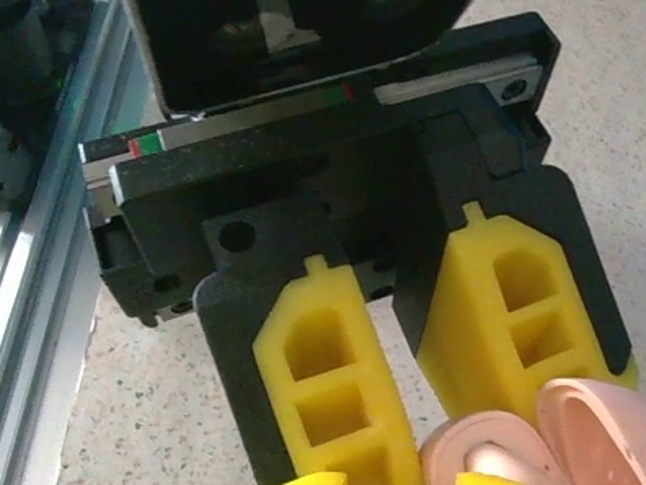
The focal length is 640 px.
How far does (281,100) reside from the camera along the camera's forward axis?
0.387 ft

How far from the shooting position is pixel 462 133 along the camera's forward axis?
0.374ft

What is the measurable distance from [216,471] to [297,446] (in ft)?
0.83

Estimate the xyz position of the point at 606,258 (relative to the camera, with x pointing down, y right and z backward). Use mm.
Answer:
(11, 193, -419)

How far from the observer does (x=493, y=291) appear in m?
0.11

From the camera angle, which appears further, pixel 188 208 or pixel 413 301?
pixel 413 301

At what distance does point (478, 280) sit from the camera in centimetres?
10.7

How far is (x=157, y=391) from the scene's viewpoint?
1.148 feet

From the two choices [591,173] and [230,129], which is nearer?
[230,129]

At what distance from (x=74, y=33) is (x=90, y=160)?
406 mm

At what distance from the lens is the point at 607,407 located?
0.279ft

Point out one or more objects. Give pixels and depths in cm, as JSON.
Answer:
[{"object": "case", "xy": [442, 459], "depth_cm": 9.7}]

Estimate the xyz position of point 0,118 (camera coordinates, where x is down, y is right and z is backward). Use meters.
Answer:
(-0.077, -0.201, -0.425)

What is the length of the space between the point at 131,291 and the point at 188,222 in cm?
2.9

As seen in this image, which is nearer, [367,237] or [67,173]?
[367,237]

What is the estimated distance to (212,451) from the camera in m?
0.33

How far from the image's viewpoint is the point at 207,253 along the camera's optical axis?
12.4 cm

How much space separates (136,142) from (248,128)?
20 mm
